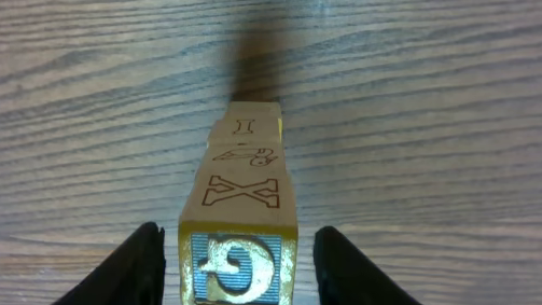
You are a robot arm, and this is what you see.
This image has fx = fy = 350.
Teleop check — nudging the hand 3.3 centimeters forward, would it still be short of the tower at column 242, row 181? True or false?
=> False
